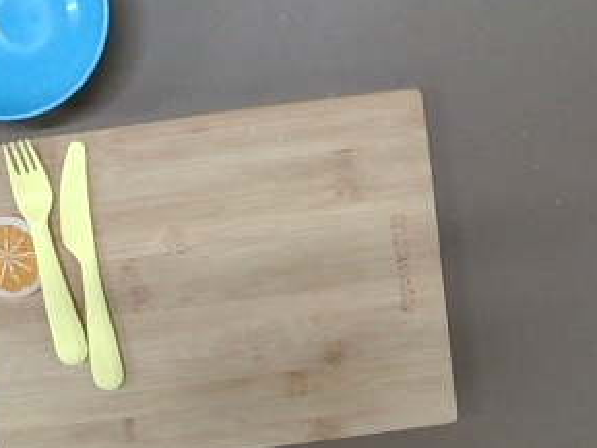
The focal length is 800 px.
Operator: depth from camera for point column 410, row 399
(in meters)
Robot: 0.571 m
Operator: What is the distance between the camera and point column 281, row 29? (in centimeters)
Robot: 53.7 cm
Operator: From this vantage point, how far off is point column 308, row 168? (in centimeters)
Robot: 54.1 cm
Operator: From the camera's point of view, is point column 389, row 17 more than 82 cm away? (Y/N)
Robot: N
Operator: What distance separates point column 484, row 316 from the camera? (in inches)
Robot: 22.6 in
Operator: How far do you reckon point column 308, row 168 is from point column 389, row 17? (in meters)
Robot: 0.116 m
